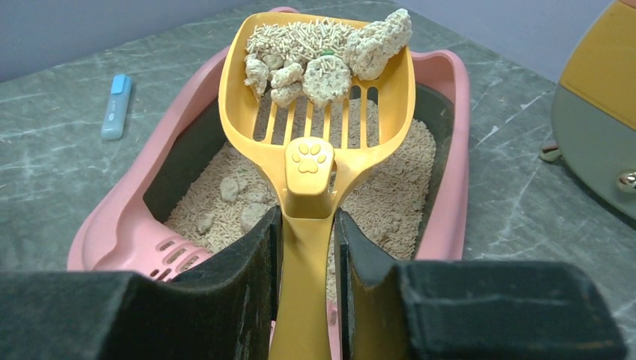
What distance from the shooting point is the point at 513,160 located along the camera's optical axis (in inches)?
15.45

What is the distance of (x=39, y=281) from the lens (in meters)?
0.034

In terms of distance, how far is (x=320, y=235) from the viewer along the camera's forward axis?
12.9 centimetres

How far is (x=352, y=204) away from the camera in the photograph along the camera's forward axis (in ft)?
1.085

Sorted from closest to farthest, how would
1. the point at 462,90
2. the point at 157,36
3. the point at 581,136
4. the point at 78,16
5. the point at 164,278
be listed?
the point at 164,278 → the point at 462,90 → the point at 581,136 → the point at 78,16 → the point at 157,36

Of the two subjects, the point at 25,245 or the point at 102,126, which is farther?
the point at 102,126

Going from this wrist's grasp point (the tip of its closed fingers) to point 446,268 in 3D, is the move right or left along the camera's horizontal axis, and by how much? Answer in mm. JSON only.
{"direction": "right", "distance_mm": 19}

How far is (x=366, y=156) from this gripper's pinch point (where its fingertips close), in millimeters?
39

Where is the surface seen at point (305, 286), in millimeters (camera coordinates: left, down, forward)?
(7, 40, 120)

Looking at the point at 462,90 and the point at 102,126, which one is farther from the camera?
the point at 102,126

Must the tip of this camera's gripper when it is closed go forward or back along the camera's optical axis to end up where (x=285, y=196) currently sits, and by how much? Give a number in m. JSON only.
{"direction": "back", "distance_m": 0.018}

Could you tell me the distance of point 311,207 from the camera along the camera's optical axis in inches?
5.03

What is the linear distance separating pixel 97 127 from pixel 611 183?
23.21 inches

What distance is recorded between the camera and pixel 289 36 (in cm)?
19.8

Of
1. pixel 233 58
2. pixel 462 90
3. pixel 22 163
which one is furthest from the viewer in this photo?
pixel 22 163

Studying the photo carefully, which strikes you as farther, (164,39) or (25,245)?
(164,39)

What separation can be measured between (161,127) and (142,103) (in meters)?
0.216

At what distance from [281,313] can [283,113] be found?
0.117 metres

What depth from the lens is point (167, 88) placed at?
46.4 cm

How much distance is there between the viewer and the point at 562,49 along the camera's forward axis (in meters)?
0.467

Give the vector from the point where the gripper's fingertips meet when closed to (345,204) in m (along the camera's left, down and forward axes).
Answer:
(-0.027, 0.008, 0.182)

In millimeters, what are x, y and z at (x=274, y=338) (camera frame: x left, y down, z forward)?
(17, 56, 112)

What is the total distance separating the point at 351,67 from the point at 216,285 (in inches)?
6.34

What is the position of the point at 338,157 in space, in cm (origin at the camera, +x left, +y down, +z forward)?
(-0.7, -1.0, 15.0)

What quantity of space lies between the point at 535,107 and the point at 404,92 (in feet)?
1.247

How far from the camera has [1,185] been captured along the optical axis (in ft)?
1.162

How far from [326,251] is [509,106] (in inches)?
17.32
